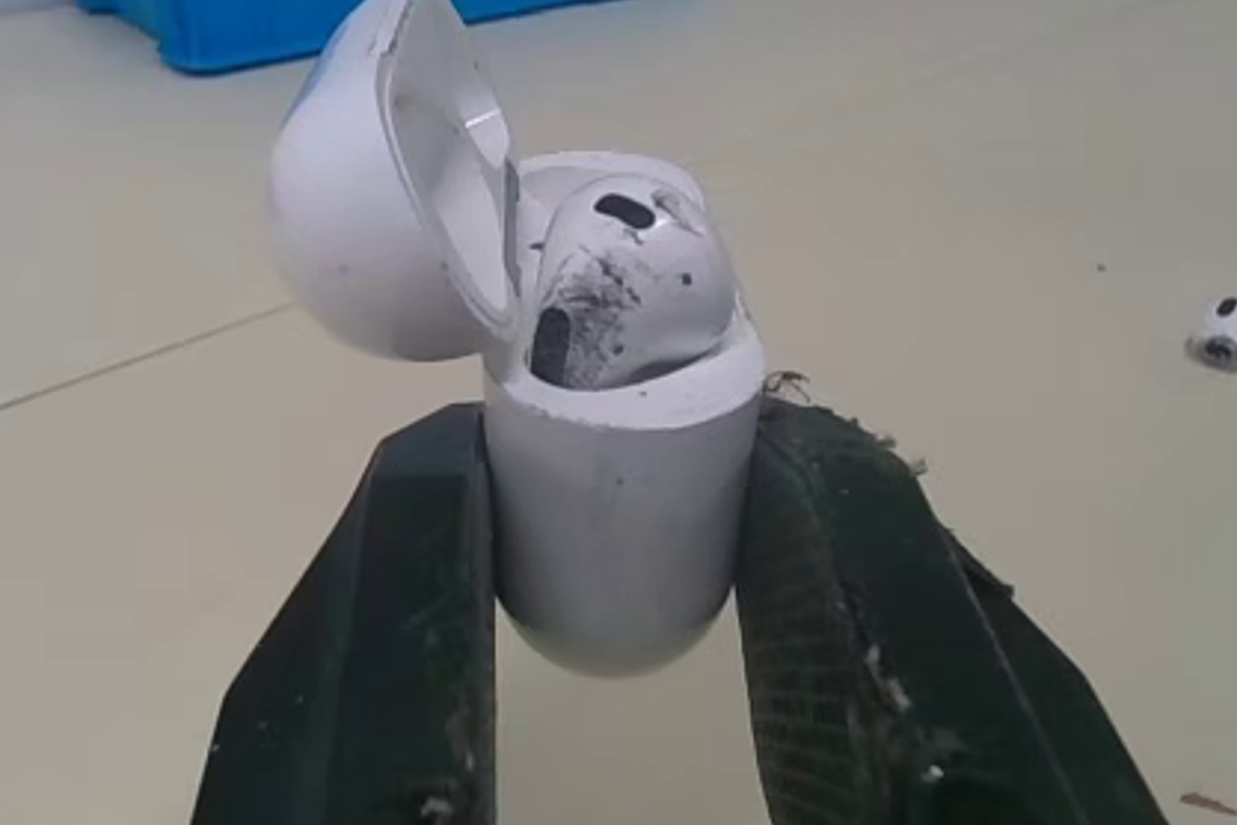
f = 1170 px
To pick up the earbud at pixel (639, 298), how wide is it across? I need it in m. 0.014 m.
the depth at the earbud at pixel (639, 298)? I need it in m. 0.077 m.
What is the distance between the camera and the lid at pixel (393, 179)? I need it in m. 0.068 m.
